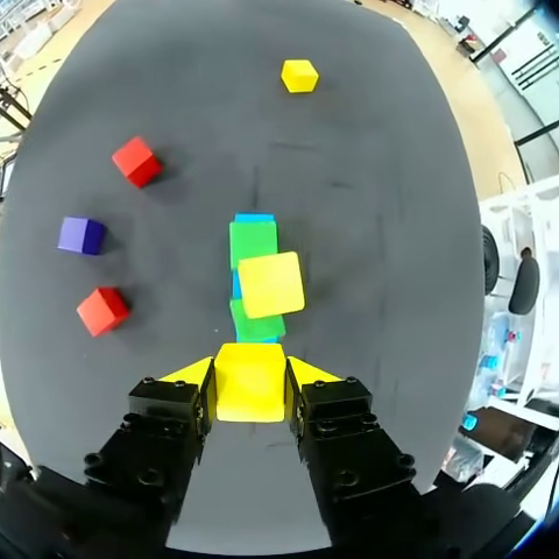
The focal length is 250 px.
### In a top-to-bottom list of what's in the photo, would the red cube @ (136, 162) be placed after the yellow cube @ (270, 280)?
no

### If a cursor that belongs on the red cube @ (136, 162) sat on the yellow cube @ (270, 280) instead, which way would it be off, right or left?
right

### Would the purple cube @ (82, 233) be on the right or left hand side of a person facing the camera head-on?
right

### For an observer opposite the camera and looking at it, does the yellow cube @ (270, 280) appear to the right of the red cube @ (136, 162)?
no

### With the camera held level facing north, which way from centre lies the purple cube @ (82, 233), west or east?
west

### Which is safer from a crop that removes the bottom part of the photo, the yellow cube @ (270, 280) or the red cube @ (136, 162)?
the red cube

